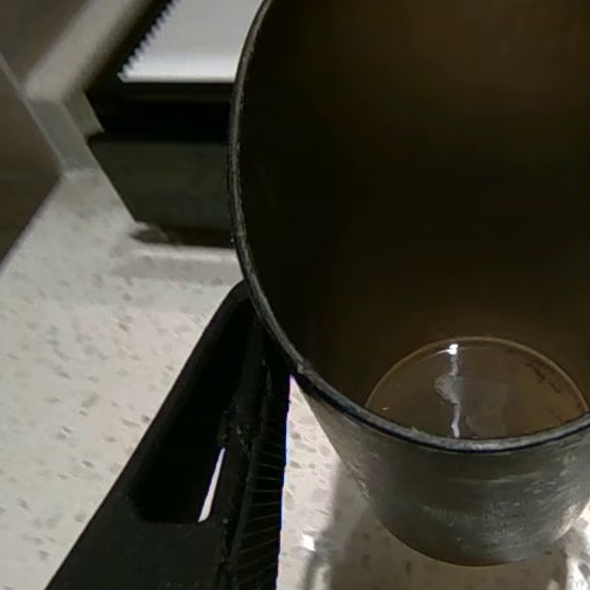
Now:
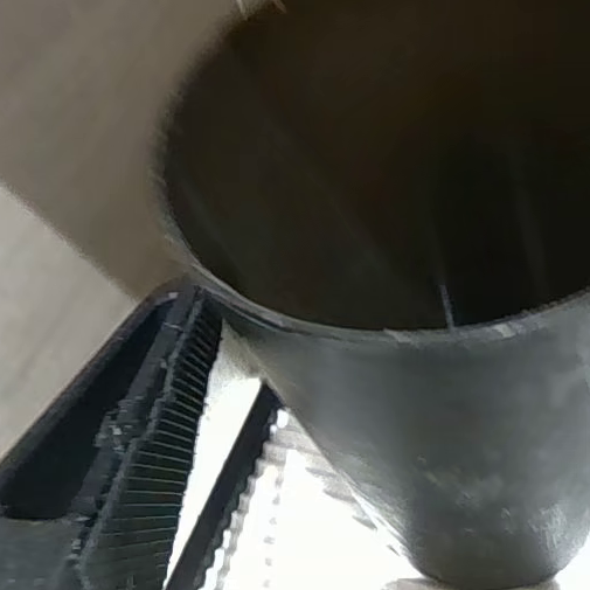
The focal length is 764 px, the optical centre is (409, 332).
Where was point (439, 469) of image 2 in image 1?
on the gripper
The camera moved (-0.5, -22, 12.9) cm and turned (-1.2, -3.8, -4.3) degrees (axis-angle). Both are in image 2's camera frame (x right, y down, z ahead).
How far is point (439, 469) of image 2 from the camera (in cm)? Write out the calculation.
Same point in image 1: it moves with the camera, so can't triangulate
Depth ≈ 10.4 cm
